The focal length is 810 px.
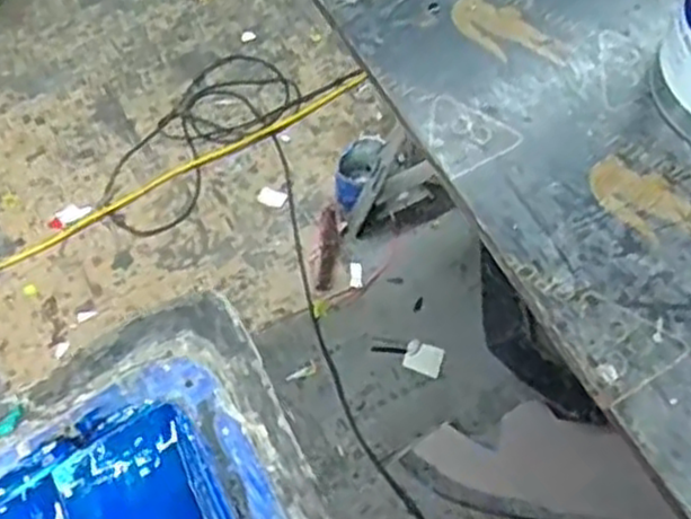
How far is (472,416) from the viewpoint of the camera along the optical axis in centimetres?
142.4

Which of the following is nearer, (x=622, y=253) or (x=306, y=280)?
(x=622, y=253)

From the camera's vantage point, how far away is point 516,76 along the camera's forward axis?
67.7 cm

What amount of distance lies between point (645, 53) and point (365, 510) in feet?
2.918

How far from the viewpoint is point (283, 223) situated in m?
1.602

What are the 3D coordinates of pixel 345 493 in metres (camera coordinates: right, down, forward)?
(0.000, 0.390, 1.347)

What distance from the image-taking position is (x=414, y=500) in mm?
1345

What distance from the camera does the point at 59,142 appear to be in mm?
1699

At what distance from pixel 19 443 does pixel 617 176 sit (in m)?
0.478

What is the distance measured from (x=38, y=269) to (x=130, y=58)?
56.3 centimetres

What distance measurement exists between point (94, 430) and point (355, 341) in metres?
0.959

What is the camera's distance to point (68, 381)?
1.917 feet

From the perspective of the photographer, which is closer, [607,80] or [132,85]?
[607,80]

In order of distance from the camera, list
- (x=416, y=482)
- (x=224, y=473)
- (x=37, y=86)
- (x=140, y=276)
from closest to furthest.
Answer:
1. (x=224, y=473)
2. (x=416, y=482)
3. (x=140, y=276)
4. (x=37, y=86)

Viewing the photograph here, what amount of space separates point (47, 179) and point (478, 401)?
0.962m

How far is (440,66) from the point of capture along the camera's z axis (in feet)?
2.223

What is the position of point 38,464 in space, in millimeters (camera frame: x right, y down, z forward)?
(-209, 139, 547)

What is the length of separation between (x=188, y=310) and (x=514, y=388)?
968mm

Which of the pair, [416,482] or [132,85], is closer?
[416,482]

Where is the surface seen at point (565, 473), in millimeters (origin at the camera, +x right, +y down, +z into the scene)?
(356, 346, 1316)

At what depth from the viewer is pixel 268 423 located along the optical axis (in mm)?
582

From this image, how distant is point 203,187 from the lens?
5.427 ft

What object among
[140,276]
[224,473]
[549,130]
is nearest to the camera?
[224,473]
